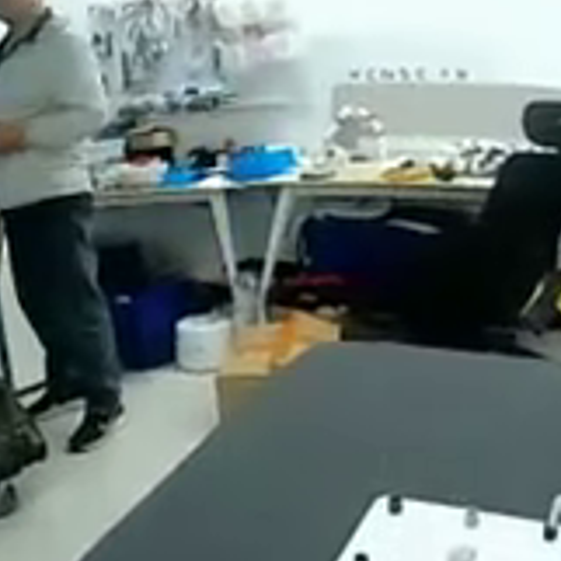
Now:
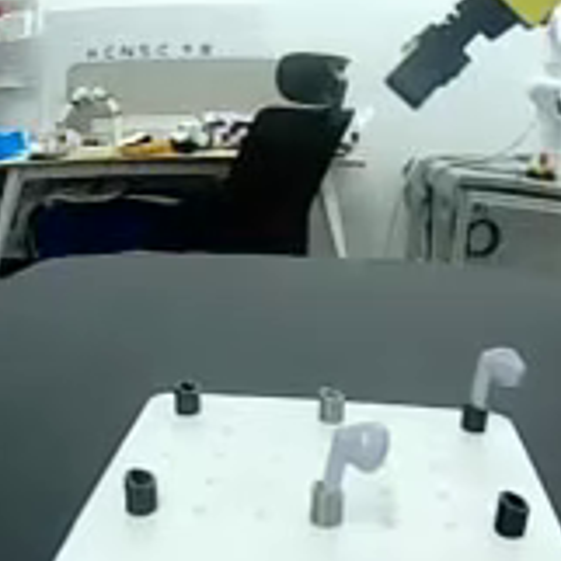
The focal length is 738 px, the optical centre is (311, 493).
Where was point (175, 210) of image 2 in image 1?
[434, 239]
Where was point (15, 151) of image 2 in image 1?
[287, 169]
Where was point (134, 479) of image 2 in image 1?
[358, 558]
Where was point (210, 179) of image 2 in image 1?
[466, 210]
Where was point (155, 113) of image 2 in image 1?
[416, 134]
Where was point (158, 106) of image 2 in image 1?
[419, 128]
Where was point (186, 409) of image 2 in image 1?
[394, 510]
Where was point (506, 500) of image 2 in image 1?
out of view
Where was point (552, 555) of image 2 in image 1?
out of view
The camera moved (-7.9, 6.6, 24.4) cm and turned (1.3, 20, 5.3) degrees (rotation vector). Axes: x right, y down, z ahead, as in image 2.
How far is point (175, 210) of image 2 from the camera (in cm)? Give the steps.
Same point in image 1: (434, 239)
Lens distortion: too large to triangulate
Estimated depth ≈ 210.7 cm
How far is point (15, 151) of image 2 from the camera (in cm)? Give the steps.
Same point in image 1: (287, 169)
Lens distortion: too large to triangulate
Estimated depth ≈ 244.9 cm
